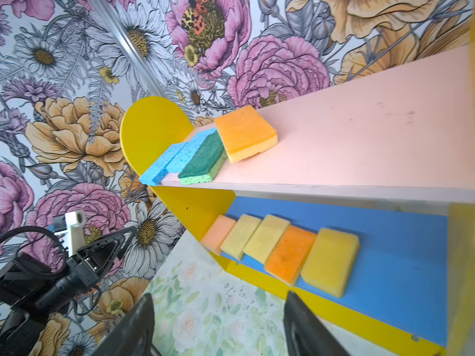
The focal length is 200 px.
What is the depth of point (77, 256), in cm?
35.6
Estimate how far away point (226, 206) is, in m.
0.669
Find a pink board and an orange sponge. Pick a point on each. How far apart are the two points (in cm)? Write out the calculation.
Pink board: at (379, 136), depth ≈ 19.0 cm
Orange sponge: at (284, 262), depth ≈ 41.9 cm
Difference across the image ≈ 19.2 cm
Depth difference = 41.9 - 19.0 = 22.9 cm
Distance = sqrt(difference across the image^2 + depth difference^2) = sqrt(19.2^2 + 22.9^2) = 29.9 cm
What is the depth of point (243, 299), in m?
0.585
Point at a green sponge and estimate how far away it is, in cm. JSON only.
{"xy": [201, 169], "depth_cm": 30.0}
